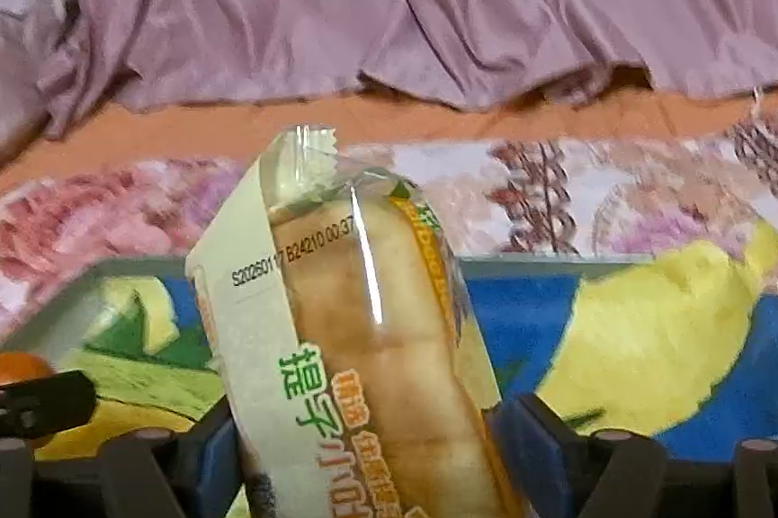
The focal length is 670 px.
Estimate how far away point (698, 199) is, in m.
0.372
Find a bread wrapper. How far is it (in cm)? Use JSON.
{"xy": [342, 332], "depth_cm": 11.4}
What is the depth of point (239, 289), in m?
0.122
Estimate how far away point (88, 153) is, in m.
0.723
